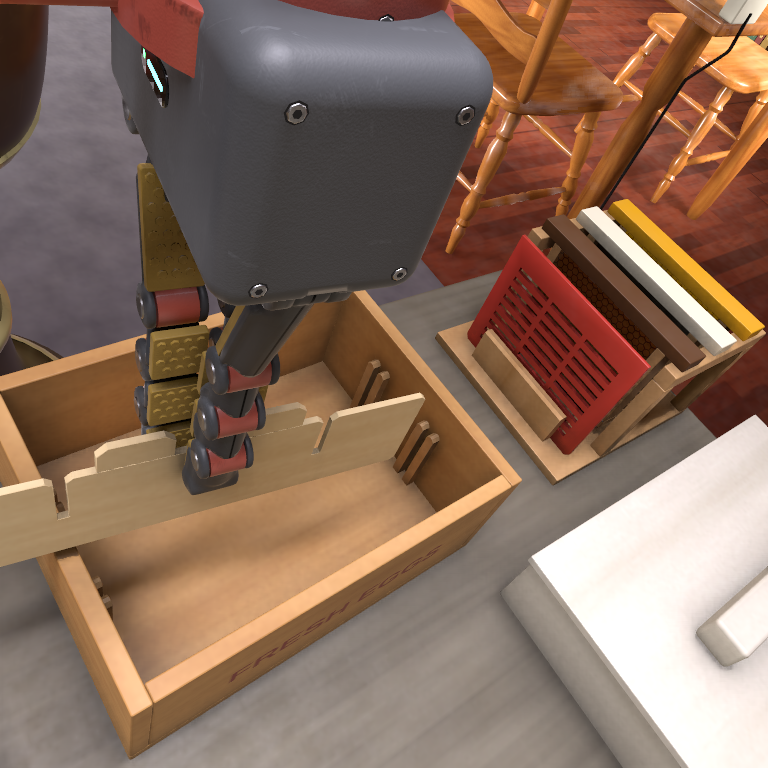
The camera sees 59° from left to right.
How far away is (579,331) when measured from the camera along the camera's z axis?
511mm

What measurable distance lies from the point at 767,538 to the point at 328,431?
1.088 ft

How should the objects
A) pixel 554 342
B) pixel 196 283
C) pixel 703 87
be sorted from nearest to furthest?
pixel 196 283 → pixel 554 342 → pixel 703 87

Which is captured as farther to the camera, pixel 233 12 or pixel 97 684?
pixel 97 684

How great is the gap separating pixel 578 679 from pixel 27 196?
5.393 ft

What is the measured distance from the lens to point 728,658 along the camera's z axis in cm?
37.8

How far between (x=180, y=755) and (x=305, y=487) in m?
0.16

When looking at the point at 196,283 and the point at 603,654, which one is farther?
the point at 603,654

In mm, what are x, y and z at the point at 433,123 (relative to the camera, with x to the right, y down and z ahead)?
(9, -47, 124)

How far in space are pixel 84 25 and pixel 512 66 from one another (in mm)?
1337

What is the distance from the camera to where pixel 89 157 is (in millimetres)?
1739

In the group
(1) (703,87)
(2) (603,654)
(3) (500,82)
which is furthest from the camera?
(1) (703,87)

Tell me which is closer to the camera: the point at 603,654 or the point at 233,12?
the point at 233,12

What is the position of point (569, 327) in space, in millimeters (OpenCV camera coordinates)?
(128, -39, 472)

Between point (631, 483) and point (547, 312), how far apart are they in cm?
15.2

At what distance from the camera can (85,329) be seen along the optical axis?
141.3cm

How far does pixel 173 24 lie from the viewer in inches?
4.59

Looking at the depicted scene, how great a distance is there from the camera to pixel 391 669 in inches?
15.17

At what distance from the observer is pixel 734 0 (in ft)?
4.68

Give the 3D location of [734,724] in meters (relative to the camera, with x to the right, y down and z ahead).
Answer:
(0.188, 0.182, 0.365)

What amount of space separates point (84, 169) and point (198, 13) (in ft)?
5.94

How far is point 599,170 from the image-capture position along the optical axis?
1.83 meters

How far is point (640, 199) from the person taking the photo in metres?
2.45
